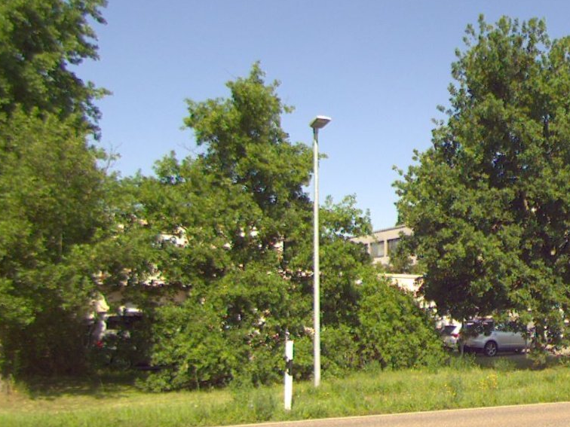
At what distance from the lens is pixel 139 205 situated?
21.5 m

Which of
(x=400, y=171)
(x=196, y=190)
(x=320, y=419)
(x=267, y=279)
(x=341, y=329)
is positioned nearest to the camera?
(x=320, y=419)

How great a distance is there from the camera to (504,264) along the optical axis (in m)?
20.3

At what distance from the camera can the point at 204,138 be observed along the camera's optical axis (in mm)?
24852

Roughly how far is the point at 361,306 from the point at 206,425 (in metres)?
12.2

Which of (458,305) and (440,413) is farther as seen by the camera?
(458,305)

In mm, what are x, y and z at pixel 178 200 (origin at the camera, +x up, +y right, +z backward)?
(290, -2712, -21125)

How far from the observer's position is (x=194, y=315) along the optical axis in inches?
775

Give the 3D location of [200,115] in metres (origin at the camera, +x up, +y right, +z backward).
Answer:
(2.45, -2.10, -21.16)

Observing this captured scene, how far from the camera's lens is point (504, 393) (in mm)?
12038

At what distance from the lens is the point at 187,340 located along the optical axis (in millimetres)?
19145

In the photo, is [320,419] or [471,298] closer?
[320,419]

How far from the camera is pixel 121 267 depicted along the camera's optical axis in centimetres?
2118

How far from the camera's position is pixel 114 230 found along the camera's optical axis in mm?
17259

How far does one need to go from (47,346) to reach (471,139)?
532 inches

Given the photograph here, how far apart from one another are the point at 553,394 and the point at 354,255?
1211cm

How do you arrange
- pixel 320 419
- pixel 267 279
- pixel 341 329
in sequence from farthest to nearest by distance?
pixel 341 329, pixel 267 279, pixel 320 419

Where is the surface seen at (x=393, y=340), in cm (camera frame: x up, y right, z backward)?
(-347, 306, -2100)

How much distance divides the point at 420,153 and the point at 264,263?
7022 millimetres

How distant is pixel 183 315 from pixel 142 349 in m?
3.67

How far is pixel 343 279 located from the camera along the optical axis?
840 inches

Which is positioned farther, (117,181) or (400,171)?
(400,171)

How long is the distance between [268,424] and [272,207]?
13065mm
